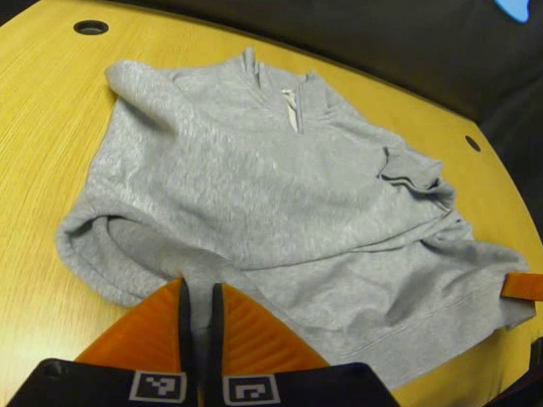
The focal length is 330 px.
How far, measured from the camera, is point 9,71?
25.0 cm

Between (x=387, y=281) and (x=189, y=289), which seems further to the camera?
(x=387, y=281)

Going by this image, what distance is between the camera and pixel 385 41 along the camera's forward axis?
19.22 inches

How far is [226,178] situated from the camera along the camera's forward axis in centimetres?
23.3

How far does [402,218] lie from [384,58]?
0.393 m

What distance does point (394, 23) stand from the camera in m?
0.450

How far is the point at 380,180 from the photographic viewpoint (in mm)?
334

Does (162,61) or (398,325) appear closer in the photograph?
(398,325)

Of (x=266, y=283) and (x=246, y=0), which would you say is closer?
(x=266, y=283)

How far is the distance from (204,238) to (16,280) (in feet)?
0.465

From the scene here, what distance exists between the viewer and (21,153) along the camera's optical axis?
214 mm

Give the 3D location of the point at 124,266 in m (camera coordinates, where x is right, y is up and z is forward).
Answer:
(-0.091, -0.049, 0.187)

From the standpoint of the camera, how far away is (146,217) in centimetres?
21.6

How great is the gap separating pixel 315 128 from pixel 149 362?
0.355 metres

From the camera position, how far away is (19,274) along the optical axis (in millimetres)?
169

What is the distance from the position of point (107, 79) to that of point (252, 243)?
0.733 ft

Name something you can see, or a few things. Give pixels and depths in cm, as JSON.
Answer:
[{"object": "grey sweatshirt", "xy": [268, 189], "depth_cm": 25.0}]

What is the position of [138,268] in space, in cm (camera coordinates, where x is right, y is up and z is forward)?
(-8.1, -4.9, 18.7)
